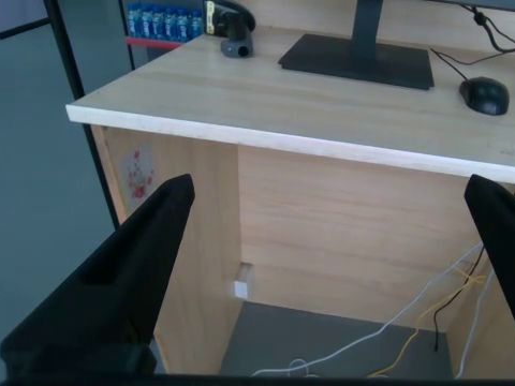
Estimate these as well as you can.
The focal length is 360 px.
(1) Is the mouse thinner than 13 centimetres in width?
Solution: Yes.
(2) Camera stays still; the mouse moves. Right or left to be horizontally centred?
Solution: Left.
